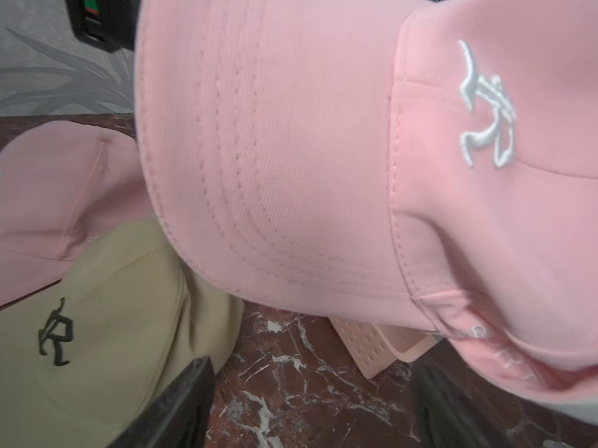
Which way, left or right, should the baseball cap at (48, 376) be dragged across the image to reach the brim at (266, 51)? Answer: Right
Judging by depth from the camera, is the baseball cap at (48, 376) closer or farther than the brim? Answer: Farther
Based on this camera view, which vertical direction (down or up) increases the gripper's clearance from the brim? Answer: Down
With this view, which vertical direction should the gripper go to line up with the baseball cap at (48, 376)? Answer: Down
